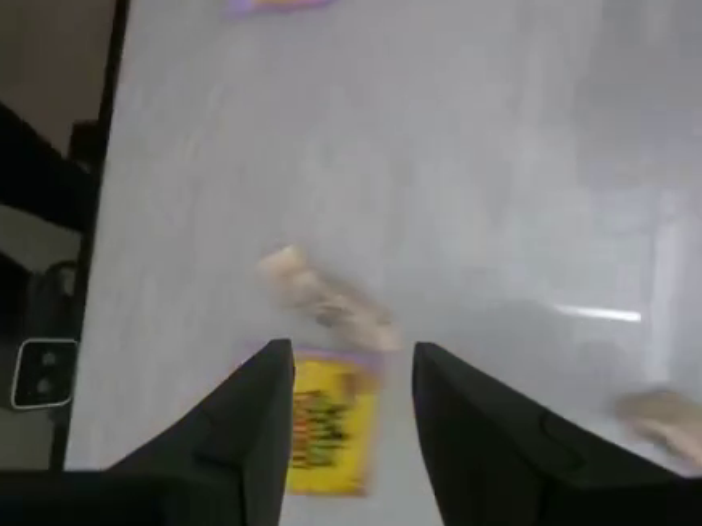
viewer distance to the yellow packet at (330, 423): 26.7 centimeters
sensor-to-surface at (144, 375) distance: 30.8 centimeters
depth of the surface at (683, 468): 23.1 centimeters
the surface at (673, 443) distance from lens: 22.5 centimeters
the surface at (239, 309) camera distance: 29.6 centimeters
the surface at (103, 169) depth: 33.6 centimeters
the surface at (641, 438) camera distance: 23.7 centimeters
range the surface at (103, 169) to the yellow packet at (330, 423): 22.2 centimeters
